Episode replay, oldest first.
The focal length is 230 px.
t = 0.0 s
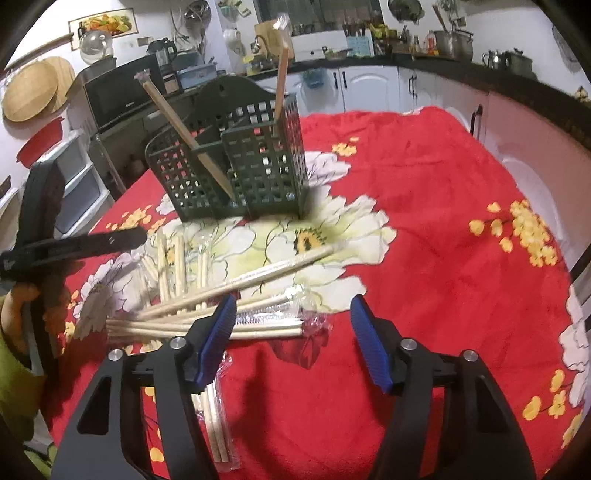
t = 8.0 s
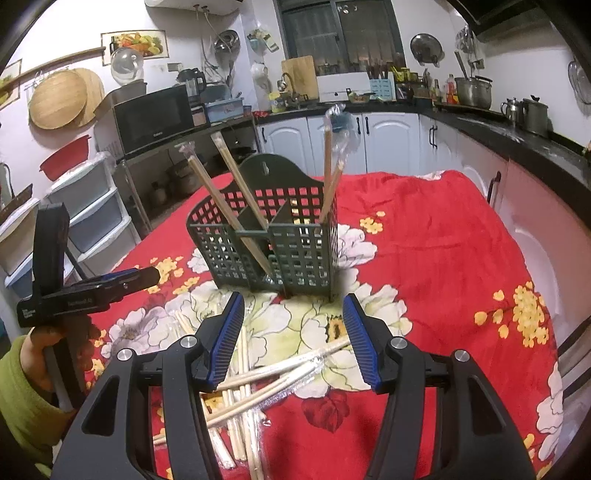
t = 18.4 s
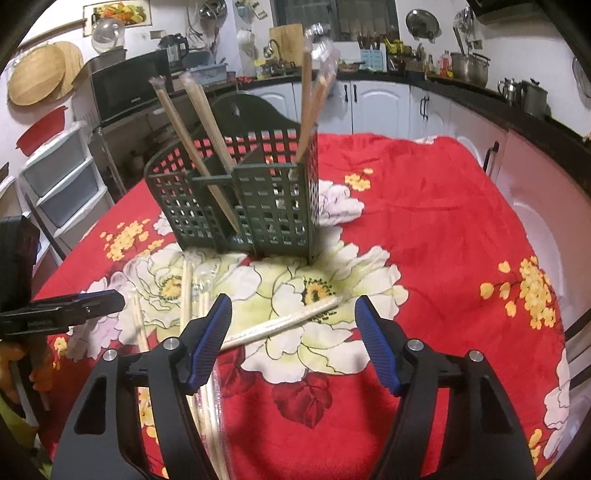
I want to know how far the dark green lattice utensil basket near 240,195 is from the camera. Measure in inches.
7.6 inches
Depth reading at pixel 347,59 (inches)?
57.2 inches
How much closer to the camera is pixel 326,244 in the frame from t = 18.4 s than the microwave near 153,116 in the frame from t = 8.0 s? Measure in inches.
21.9 inches
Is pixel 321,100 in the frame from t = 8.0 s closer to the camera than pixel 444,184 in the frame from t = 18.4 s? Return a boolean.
False
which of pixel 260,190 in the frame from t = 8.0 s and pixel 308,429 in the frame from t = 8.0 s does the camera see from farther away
Pixel 260,190 in the frame from t = 8.0 s
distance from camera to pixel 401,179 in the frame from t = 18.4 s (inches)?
12.3 inches
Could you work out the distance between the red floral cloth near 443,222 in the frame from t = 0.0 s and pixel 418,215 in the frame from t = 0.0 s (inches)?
1.0 inches
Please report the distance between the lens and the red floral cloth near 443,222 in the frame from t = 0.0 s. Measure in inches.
7.1 inches
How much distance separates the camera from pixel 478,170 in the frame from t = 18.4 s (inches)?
12.4 inches
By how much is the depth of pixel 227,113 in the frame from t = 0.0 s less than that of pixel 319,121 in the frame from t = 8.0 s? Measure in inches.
49.2 inches
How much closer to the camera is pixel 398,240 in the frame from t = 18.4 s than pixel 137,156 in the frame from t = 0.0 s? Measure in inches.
32.5 inches
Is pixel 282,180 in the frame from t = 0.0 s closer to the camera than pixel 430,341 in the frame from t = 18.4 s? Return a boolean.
False
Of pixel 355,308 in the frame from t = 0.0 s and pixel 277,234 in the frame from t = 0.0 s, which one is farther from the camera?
Pixel 277,234 in the frame from t = 0.0 s
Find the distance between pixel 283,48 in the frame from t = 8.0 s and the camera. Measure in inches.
63.6 inches
